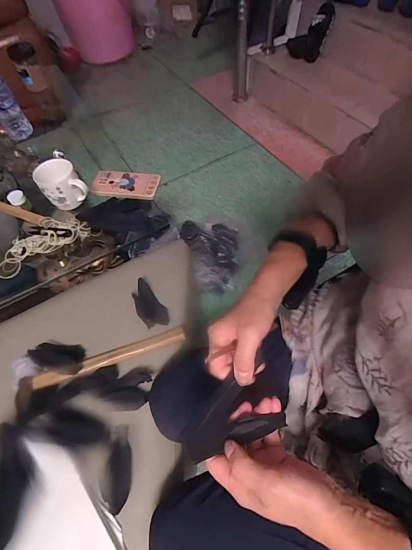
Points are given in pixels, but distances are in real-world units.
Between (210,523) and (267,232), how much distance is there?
0.966 m

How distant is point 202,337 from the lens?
3.003 ft

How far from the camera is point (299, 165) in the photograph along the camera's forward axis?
1.461 meters

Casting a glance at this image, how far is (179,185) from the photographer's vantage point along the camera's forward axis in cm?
137.9

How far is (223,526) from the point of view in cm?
35.4

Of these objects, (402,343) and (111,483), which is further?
(111,483)

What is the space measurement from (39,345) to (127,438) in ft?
0.764

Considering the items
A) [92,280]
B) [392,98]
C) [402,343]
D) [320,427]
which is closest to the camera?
[402,343]

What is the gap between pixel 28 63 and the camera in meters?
0.998

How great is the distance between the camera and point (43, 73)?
1053 mm

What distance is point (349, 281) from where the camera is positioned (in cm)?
48.9

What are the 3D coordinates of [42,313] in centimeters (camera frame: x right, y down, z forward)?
(-32.5, 7.9, 60.0)

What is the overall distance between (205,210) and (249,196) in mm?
203

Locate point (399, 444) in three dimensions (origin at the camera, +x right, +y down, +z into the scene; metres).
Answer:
(0.191, 0.167, 0.287)

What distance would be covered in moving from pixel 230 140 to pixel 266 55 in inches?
20.27

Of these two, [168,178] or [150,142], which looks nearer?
[168,178]

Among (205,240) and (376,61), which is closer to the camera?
(205,240)

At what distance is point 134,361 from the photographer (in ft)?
1.761

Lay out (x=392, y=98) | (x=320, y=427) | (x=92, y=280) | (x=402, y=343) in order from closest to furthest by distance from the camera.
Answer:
(x=402, y=343) → (x=320, y=427) → (x=92, y=280) → (x=392, y=98)

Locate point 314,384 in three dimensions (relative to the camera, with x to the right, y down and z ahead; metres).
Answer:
(0.159, 0.160, 0.432)

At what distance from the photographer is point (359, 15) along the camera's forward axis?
4.715 ft

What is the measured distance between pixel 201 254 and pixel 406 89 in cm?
111.2

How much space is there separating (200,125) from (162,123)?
0.259 m
